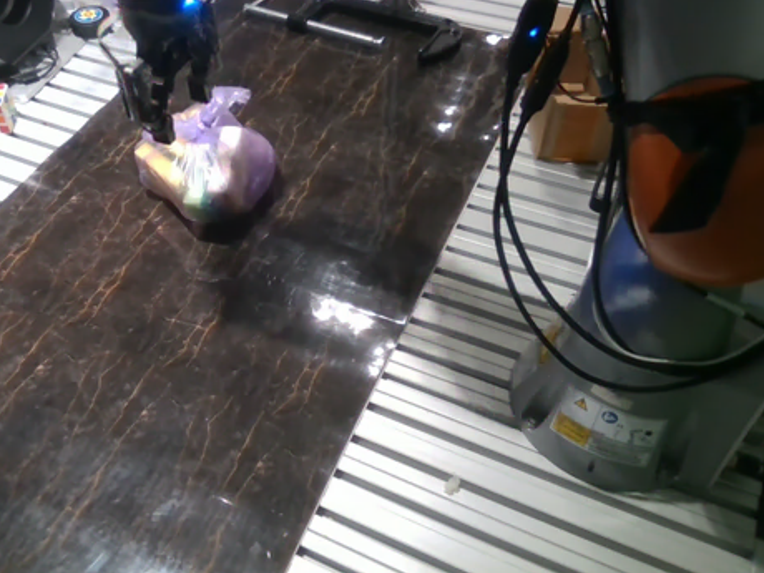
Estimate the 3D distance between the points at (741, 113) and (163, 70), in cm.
50.3
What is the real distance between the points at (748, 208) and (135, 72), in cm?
51.2
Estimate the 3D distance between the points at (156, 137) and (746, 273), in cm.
54.3
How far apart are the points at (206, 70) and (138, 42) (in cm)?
11.3
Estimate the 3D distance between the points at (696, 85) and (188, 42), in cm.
47.3
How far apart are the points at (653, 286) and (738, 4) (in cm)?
18.9
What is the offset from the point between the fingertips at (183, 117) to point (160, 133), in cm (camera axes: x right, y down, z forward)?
-1.9, 2.5, -4.0
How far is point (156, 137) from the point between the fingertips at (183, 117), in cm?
5.4
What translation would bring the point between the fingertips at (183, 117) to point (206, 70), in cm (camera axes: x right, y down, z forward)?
2.6, -4.9, -0.7
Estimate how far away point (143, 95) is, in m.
0.74
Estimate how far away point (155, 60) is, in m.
0.74
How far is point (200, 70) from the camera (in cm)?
82.6
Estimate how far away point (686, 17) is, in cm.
44.6
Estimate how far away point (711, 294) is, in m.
0.50
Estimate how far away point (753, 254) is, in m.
0.47
